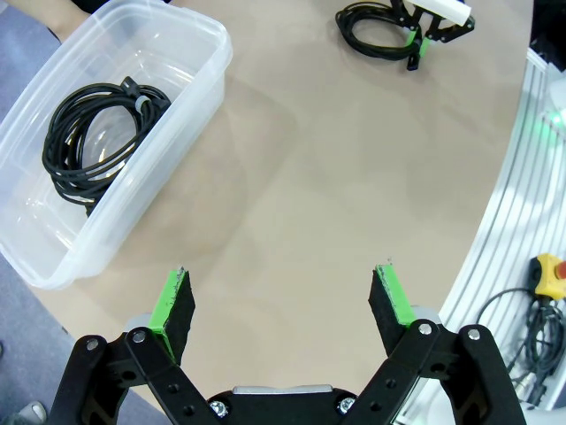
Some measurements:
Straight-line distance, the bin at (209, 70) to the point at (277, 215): 7.1 in.
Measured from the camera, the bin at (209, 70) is 11.2 in away.
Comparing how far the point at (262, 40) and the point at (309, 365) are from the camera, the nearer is the point at (309, 365).
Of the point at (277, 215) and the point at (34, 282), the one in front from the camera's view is the point at (34, 282).
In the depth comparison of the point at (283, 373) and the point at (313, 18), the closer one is the point at (283, 373).
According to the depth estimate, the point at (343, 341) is 13.7 in from the camera.
